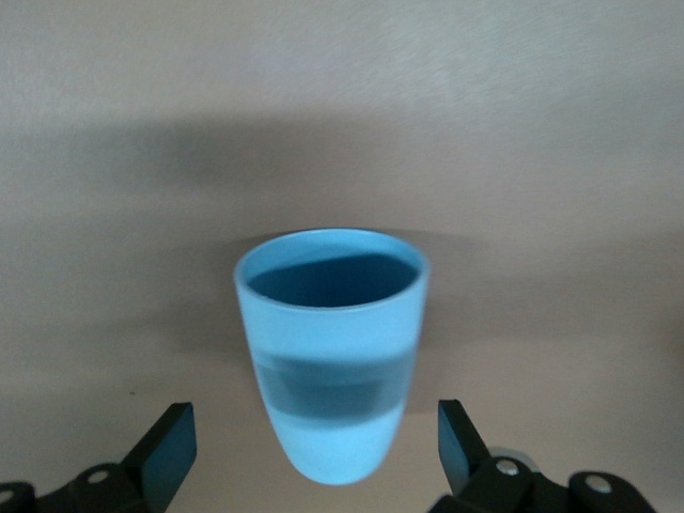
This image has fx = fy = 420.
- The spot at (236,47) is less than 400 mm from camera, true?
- Yes
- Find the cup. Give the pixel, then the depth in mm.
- (331,353), 160 mm
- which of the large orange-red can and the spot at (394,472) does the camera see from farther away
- I don't see any large orange-red can in this image.
